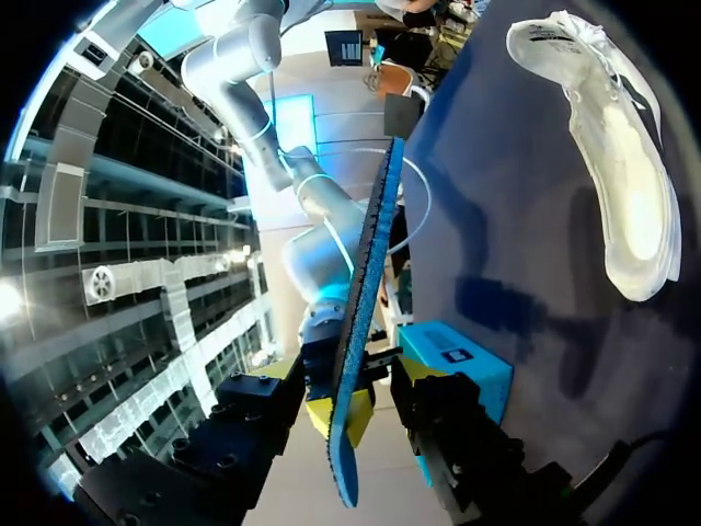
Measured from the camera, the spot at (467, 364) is 0.36 m away.
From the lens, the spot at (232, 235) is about 6.05 m away.
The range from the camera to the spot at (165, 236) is 3.77 m.
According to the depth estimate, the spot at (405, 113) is 1.23 m from the camera.
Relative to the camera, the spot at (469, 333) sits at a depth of 0.48 m.
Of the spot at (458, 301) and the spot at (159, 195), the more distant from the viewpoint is the spot at (159, 195).
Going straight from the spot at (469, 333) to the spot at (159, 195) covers 5.30 m.
